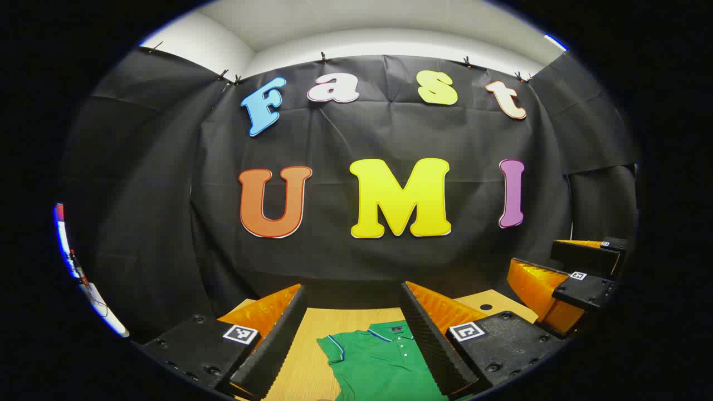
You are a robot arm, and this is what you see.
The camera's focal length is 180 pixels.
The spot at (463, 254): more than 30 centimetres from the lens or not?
Yes.
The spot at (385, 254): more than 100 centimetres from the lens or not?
No.
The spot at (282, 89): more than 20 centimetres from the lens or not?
Yes.
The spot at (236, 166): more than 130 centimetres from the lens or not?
No.
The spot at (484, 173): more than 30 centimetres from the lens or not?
Yes.
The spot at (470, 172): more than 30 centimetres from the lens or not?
Yes.
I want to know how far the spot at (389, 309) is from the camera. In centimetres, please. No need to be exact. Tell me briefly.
Close to 54 centimetres.
